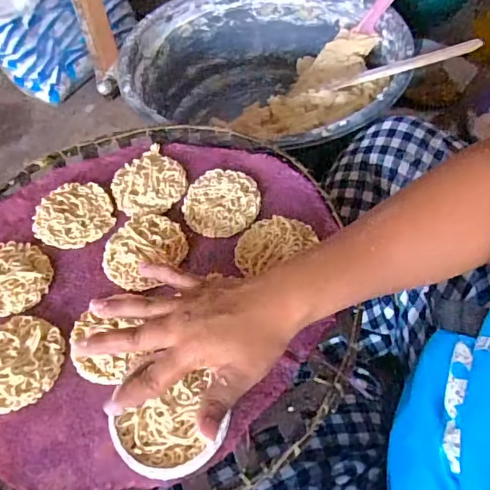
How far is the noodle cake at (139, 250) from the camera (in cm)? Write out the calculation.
Opposite edges: (103, 253), (187, 253)
Physical size: about 7.9 cm
Size in pixels = 187 - 103 = 84 px
Focal length: about 490 px
Depth = focal length * physical size / size in pixels = 490 * 7.9 / 84 = 46.1 cm
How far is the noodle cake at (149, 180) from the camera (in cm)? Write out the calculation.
Opposite edges: (118, 210), (177, 161)
Physical size: about 7.9 cm
Size in pixels = sqrt((177 - 118)^2 + (210 - 161)^2) = 77 px
Depth = focal length * physical size / size in pixels = 490 * 7.9 / 77 = 50.3 cm
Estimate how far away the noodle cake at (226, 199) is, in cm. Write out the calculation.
Opposite edges: (181, 204), (261, 204)
Physical size: about 7.9 cm
Size in pixels = 261 - 181 = 80 px
Depth = focal length * physical size / size in pixels = 490 * 7.9 / 80 = 48.4 cm
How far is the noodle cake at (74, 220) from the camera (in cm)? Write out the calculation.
Opposite edges: (32, 217), (116, 217)
Physical size: about 8.3 cm
Size in pixels = 116 - 32 = 84 px
Depth = focal length * physical size / size in pixels = 490 * 8.3 / 84 = 48.4 cm
